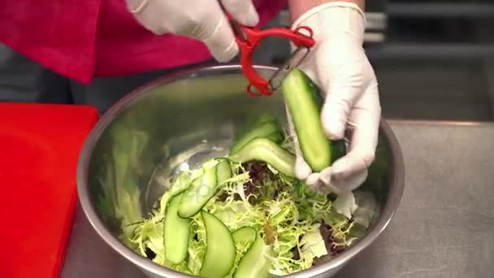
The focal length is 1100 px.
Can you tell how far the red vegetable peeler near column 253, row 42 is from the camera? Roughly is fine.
approx. 108 cm

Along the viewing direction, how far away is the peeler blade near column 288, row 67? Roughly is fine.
approx. 112 cm

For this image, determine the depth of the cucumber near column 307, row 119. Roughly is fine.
approx. 106 cm

